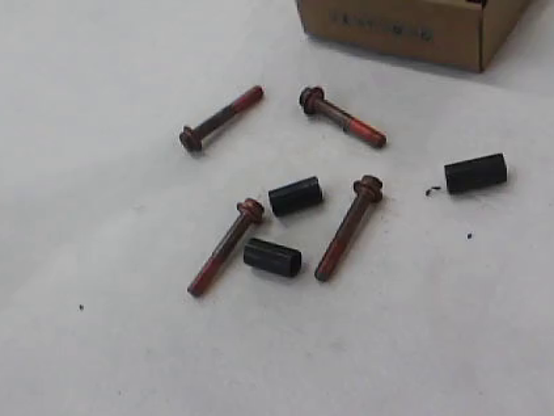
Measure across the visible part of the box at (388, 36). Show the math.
Real size ≈ 14.4 cm
Endpoints: (316, 36), (507, 36)
Size in the image = 507 − 316 = 191 px
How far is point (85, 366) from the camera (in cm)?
41.6
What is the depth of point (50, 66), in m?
0.601
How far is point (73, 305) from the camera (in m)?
0.446
